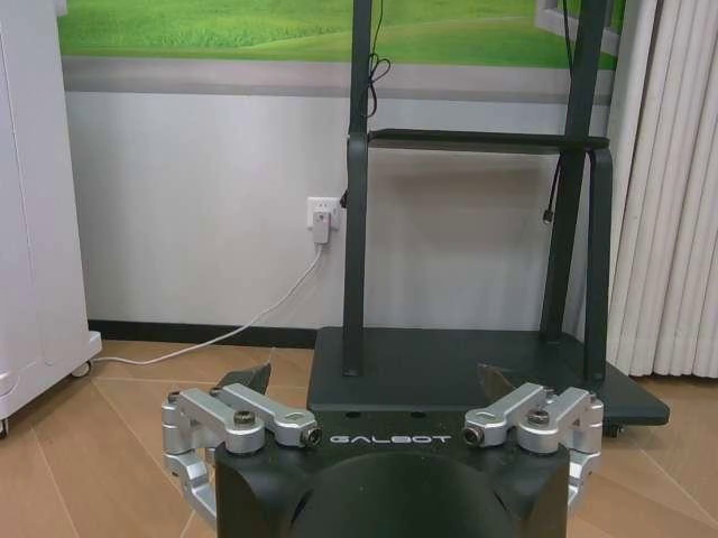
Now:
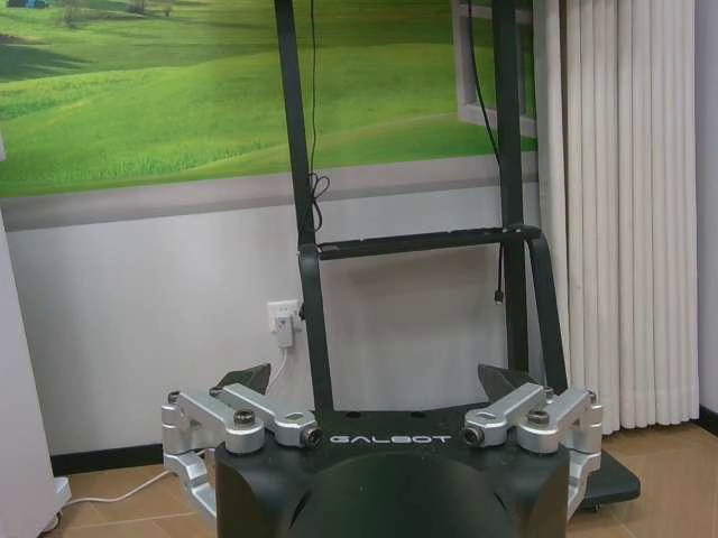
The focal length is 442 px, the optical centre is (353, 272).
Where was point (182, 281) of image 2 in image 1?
[226, 164]
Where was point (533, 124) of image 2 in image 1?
[616, 40]
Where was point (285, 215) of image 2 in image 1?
[337, 107]
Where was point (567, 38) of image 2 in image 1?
out of view
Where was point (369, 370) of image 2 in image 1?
[400, 281]
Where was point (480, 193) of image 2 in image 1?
[545, 110]
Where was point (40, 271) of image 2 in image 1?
[92, 136]
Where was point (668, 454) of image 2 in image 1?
[699, 402]
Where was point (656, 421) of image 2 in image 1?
[692, 372]
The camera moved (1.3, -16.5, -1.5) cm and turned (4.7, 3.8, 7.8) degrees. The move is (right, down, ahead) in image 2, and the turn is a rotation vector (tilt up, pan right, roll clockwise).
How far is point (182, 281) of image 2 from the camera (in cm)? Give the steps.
In image 1: (226, 164)
Lens distortion: small
Without the rotation = (226, 164) rotated by (-4.7, -3.8, -7.8) degrees = (185, 220)
Parallax in y = 220 − 281 = -61 px
Pixels from centre = 220 − 272 = -52 px
Depth = (focal length × move down − pixels from centre × move ahead) ÷ parallax = (442 × (-16.5) − (-52) × (-1.5)) ÷ (-61) = (-7293 − 78) ÷ (-61) = -7371 ÷ (-61) = 120.8 cm
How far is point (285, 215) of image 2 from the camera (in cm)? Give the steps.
In image 1: (337, 107)
Lens distortion: small
Without the rotation = (337, 107) rotated by (-4.7, -3.8, -7.8) degrees = (289, 152)
Parallax in y = 152 − 215 = -63 px
Pixels from centre = 152 − 272 = -120 px
Depth = (focal length × move down − pixels from centre × move ahead) ÷ parallax = (442 × (-16.5) − (-120) × (-1.5)) ÷ (-63) = (-7293 − 180) ÷ (-63) = -7473 ÷ (-63) = 118.6 cm
